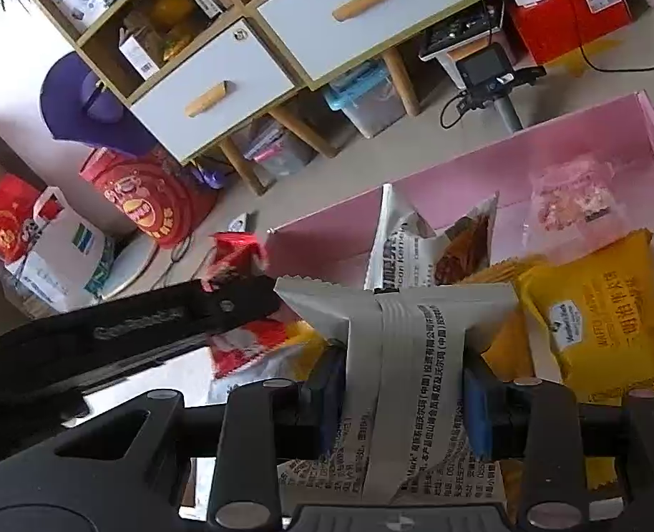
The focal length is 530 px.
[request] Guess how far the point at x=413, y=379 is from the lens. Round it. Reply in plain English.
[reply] The estimated depth of the point at x=413, y=379 from the camera is 0.12 m.
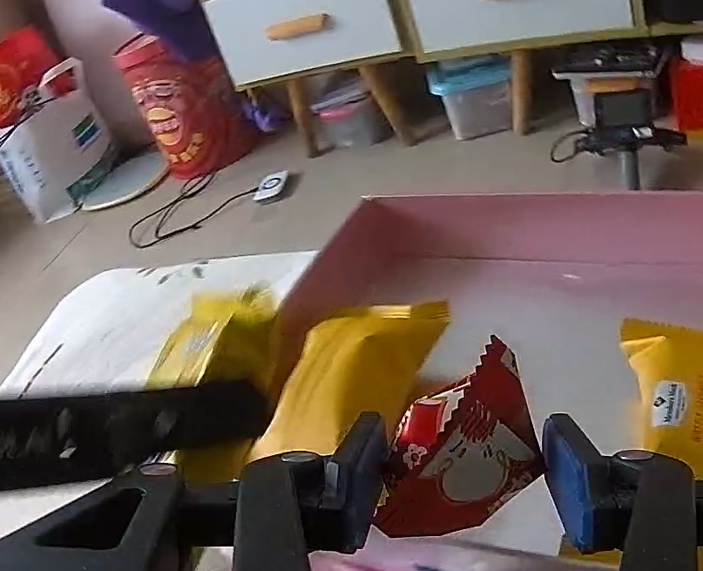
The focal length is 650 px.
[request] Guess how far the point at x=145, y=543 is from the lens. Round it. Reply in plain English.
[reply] The estimated depth of the point at x=145, y=543 from the camera is 0.07 m.
